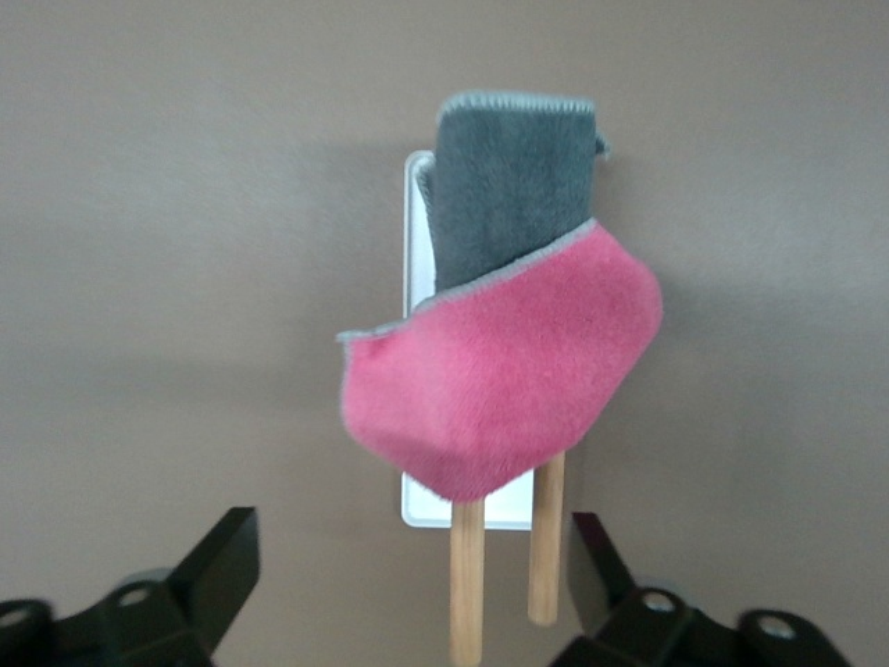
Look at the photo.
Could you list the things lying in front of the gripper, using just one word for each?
Cloths, sticks, tray

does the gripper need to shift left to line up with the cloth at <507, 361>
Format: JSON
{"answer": false}

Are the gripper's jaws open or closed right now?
The gripper is open, with a wide gap between its two jaws.

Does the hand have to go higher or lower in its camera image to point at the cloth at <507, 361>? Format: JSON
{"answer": "up"}

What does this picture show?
A pink cloth and a dark grey cloth lie over a white, tray-like object and two wooden sticks on a plain greyish-brown surface, with a black gripper's open jaws at the bottom of the view.

